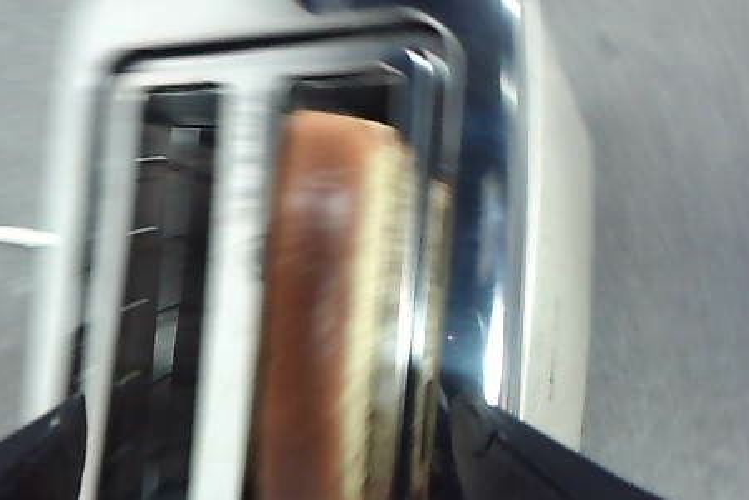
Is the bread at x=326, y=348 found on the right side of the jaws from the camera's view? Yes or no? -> yes
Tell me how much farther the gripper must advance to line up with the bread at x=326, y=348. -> Roughly 4.2 cm.
